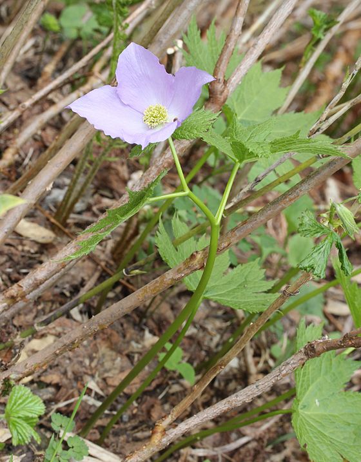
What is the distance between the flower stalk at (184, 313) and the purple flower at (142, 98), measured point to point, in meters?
Estimated: 0.119 m.

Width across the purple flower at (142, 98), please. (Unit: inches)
It measures about 2.8 in.

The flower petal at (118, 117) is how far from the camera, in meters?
It's 0.437 m away.

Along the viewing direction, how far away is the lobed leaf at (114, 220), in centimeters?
Roughly 40.2 cm from the viewpoint.

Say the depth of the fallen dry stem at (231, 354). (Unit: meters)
0.468 m.

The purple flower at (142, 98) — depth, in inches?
17.4 in.

